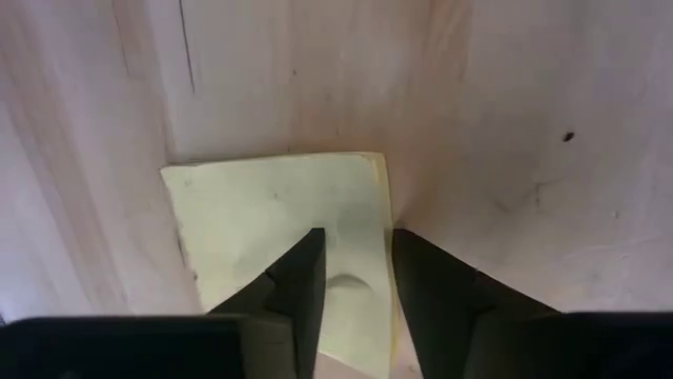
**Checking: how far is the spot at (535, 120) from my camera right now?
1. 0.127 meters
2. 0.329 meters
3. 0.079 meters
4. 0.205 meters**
3. 0.079 meters

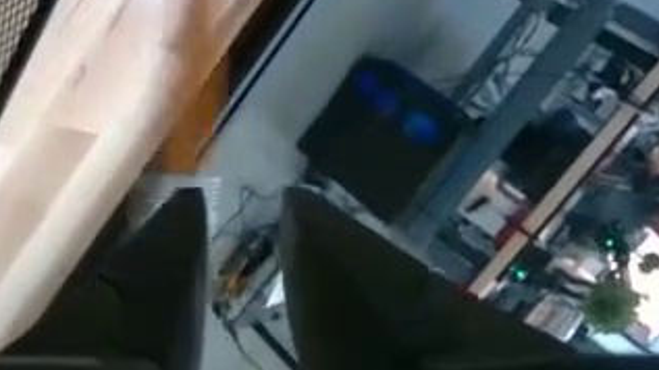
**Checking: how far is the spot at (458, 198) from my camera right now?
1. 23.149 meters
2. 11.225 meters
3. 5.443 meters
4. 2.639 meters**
4. 2.639 meters

